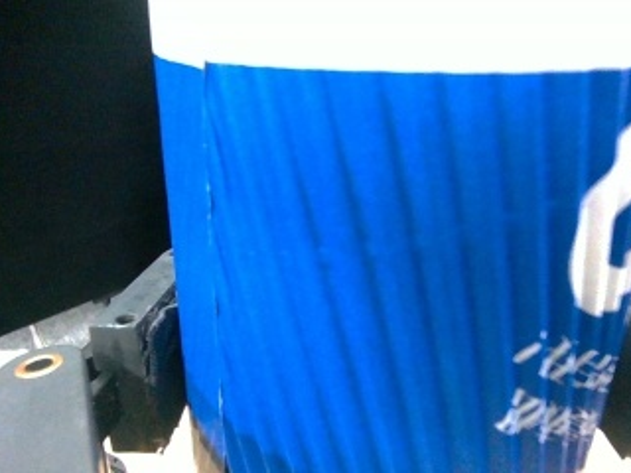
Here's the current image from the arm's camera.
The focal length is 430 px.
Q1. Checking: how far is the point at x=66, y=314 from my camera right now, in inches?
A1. 54.3 inches

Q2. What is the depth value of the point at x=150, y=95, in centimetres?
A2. 124.5 centimetres

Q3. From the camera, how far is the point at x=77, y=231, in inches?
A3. 50.6 inches

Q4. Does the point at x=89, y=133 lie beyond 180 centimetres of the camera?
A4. no

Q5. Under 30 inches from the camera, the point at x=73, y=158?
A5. no

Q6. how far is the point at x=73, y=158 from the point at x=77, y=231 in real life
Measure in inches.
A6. 8.8 inches

